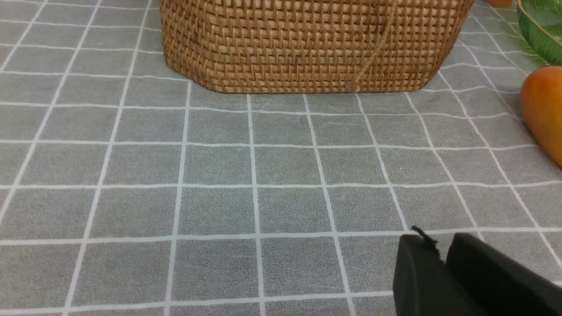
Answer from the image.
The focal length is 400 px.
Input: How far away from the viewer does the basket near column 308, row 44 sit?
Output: 31.5 centimetres
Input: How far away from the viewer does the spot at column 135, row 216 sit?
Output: 23.5 centimetres
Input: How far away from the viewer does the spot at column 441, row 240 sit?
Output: 25.5 centimetres
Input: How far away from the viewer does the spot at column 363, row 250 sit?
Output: 24.0 centimetres
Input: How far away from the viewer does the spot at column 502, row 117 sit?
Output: 36.7 centimetres
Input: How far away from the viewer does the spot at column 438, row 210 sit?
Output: 27.3 centimetres
